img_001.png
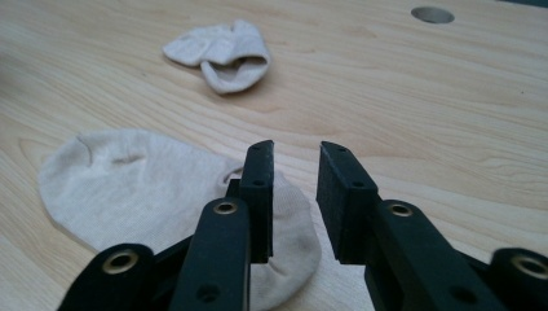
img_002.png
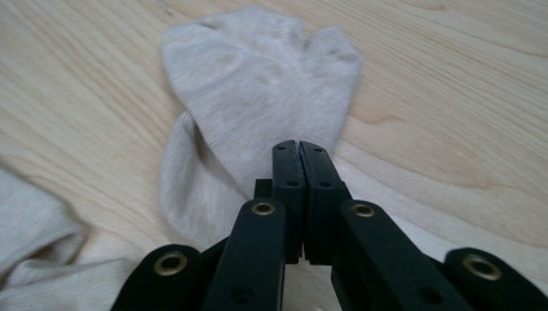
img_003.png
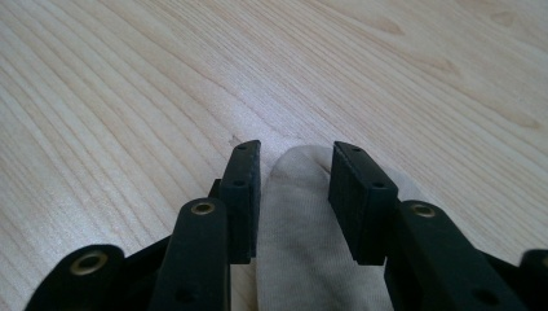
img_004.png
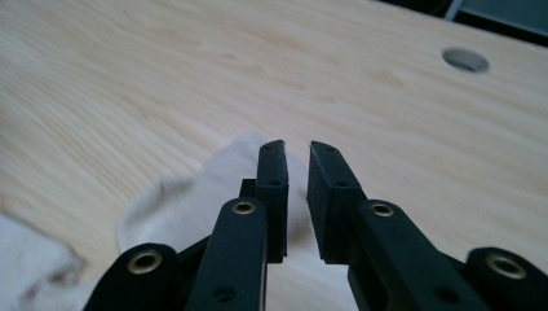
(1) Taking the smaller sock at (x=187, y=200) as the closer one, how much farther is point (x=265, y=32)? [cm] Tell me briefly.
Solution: by 14.6 cm
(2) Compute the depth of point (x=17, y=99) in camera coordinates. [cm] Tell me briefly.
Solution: Depth: 25.1 cm.
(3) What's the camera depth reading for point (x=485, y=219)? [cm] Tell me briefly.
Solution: Around 18.9 cm.
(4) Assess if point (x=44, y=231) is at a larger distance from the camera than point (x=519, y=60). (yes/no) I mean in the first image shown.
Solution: no
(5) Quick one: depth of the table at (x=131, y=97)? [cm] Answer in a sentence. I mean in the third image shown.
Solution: The table at (x=131, y=97) sits about 12.9 cm away.
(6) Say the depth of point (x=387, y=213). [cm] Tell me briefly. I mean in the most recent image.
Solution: 6.8 cm from the camera.
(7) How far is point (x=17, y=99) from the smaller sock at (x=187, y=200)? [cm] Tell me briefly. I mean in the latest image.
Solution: ~20.0 cm
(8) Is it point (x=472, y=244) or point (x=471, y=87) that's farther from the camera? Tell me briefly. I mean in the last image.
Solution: Point (x=471, y=87).
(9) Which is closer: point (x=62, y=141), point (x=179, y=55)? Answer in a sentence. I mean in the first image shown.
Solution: I'd say point (x=62, y=141).
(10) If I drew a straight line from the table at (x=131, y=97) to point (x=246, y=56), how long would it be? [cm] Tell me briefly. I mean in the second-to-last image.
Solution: roughly 5.9 cm
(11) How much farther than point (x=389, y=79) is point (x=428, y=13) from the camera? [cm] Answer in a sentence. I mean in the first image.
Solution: That's about 9.4 cm.
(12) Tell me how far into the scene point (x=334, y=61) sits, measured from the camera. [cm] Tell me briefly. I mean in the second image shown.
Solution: Around 14.5 cm.
